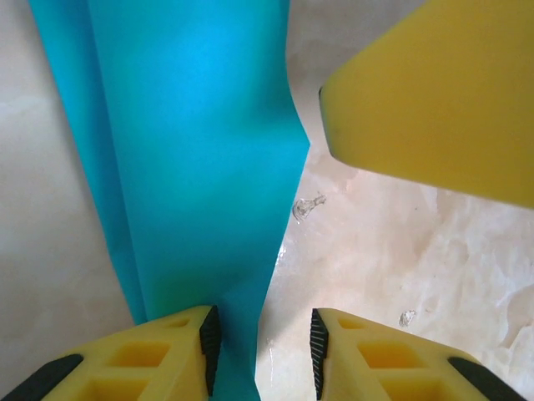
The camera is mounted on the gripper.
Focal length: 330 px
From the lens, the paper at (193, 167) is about 9.3 cm away.
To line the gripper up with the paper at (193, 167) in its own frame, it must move 4.0 cm up.
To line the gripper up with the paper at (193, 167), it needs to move 2.0 cm to the left.
